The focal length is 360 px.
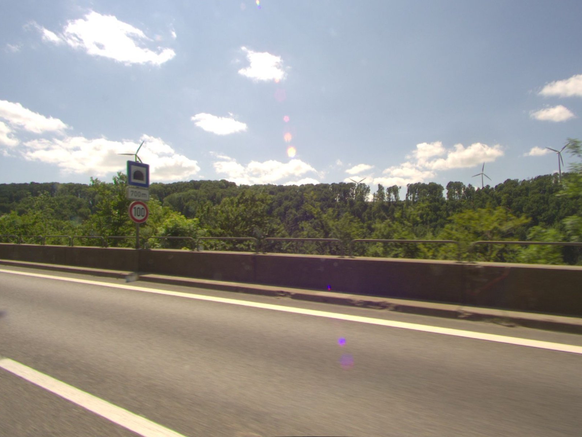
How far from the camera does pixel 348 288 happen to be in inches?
301

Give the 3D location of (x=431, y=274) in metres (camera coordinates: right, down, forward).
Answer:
(2.69, 1.03, 6.66)

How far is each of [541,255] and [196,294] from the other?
1211cm

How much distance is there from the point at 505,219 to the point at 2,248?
15.6 metres

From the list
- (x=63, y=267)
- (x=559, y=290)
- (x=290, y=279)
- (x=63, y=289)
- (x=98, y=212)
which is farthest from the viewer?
(x=98, y=212)

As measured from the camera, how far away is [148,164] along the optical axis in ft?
43.7

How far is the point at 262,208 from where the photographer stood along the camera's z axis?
58.2 ft

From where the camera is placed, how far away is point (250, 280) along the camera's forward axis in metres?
9.27

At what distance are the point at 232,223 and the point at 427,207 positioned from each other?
939 centimetres

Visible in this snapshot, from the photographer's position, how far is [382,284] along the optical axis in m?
7.21

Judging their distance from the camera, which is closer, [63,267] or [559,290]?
[559,290]

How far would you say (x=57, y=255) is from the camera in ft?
50.5

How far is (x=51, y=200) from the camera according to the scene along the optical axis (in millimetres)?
47144

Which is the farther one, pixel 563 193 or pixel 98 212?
pixel 98 212

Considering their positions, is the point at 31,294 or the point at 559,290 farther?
the point at 31,294

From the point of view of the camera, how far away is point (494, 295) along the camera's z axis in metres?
6.02

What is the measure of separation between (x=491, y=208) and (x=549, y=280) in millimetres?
6231

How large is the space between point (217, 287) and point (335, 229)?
10.3m

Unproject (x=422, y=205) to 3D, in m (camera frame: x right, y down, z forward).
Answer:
(5.74, -0.52, 15.25)

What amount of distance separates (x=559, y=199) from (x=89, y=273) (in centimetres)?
1632

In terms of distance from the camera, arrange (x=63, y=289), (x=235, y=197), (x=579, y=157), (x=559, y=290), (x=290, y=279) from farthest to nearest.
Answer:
1. (x=235, y=197)
2. (x=579, y=157)
3. (x=63, y=289)
4. (x=290, y=279)
5. (x=559, y=290)

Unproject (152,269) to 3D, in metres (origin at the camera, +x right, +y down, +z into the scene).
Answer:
(-4.42, 1.57, 11.67)

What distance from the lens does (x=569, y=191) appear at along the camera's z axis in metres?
12.3
